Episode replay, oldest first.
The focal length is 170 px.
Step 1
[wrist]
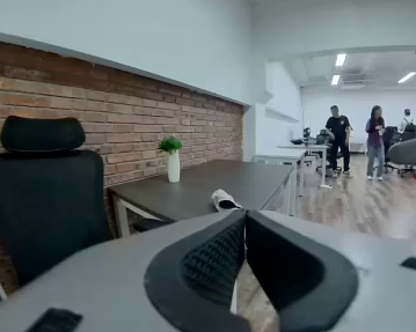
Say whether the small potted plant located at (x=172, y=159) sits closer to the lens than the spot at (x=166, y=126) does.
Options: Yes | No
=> Yes
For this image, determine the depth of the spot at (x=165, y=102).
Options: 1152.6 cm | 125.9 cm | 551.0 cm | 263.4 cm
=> 125.9 cm
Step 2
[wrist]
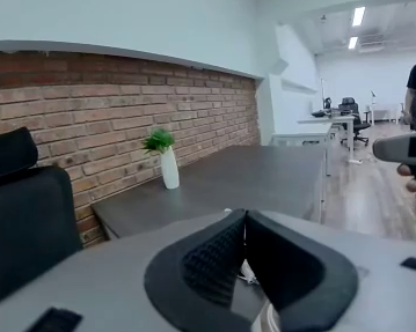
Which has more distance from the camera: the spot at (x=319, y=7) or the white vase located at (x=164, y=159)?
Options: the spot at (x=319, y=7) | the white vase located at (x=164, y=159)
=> the spot at (x=319, y=7)
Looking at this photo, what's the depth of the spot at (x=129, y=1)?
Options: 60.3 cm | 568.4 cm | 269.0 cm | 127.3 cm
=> 60.3 cm
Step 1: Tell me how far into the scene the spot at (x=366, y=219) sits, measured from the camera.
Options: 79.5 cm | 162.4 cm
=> 162.4 cm
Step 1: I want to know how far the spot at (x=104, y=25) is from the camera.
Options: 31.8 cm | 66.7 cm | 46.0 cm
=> 66.7 cm
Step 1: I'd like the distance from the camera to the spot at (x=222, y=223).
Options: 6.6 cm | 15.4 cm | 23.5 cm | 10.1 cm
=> 10.1 cm
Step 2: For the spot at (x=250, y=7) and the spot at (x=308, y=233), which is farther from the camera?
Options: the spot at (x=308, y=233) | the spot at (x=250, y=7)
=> the spot at (x=250, y=7)
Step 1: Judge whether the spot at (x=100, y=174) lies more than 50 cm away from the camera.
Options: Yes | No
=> Yes
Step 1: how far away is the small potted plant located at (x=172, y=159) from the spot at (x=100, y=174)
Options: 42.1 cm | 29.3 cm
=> 42.1 cm
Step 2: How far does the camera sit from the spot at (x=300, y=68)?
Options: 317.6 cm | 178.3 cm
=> 317.6 cm
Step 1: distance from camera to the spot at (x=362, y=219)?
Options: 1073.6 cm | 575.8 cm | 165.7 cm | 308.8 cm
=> 165.7 cm
